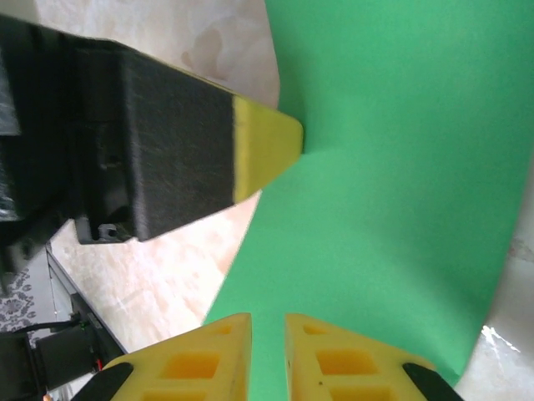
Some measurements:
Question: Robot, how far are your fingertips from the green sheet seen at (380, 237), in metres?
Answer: 0.050 m

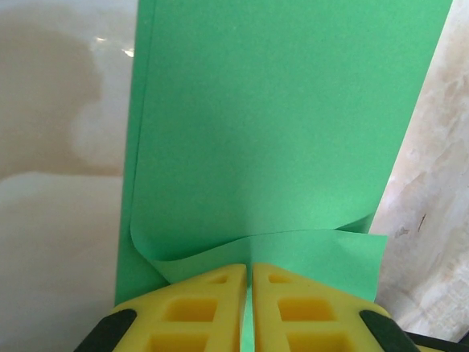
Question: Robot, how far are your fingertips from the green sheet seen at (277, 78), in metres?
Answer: 0.057 m

